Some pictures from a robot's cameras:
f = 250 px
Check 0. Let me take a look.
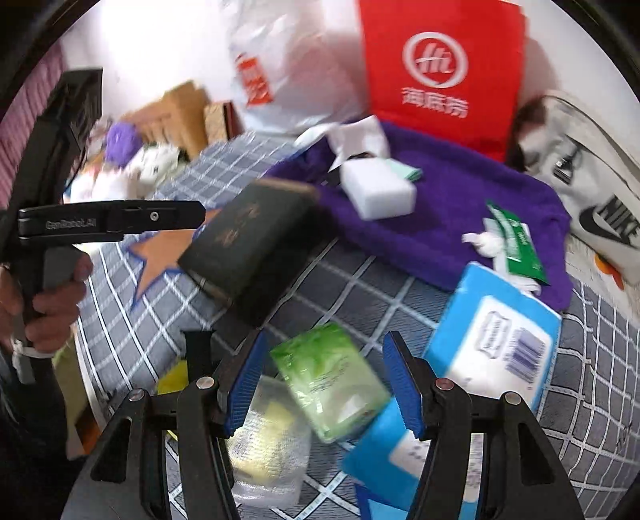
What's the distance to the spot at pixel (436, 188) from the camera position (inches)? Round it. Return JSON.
{"value_in": 11}

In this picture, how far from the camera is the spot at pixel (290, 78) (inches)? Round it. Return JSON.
{"value_in": 11}

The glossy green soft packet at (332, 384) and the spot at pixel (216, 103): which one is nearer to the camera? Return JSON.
{"value": "glossy green soft packet at (332, 384)"}

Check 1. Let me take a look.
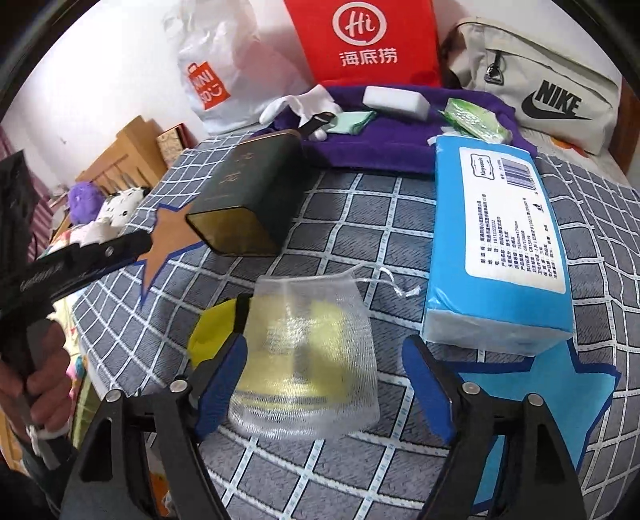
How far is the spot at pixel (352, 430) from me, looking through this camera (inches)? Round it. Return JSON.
{"value_in": 5}

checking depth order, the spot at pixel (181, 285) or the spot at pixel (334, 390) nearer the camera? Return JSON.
{"value": "spot at pixel (334, 390)"}

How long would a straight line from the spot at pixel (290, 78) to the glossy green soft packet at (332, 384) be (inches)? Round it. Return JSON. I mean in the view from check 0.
{"value_in": 15}

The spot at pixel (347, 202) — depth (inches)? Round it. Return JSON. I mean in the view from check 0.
{"value_in": 11}

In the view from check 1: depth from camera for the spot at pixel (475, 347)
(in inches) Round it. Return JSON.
{"value_in": 5}

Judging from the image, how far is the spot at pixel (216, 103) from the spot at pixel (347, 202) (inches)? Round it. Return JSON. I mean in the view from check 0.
{"value_in": 30}

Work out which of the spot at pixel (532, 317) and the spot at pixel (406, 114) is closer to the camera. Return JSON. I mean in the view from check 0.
{"value": "spot at pixel (532, 317)"}

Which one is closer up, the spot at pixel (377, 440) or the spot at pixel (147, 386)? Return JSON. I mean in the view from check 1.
{"value": "spot at pixel (377, 440)"}

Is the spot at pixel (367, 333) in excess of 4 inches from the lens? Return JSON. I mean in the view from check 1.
{"value": true}

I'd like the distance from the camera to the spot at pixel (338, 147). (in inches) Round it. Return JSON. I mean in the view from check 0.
{"value_in": 11}

